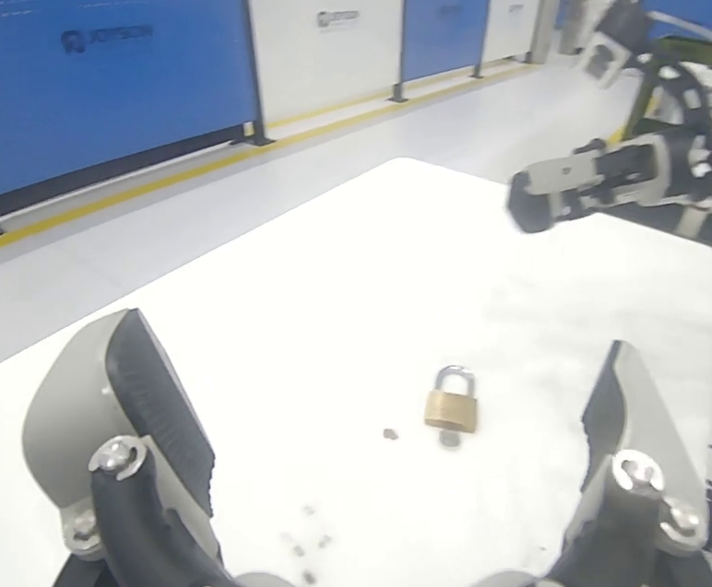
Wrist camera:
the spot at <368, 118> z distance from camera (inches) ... 127
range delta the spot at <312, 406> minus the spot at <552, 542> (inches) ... 4
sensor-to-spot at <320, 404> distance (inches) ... 15
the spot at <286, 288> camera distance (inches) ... 21
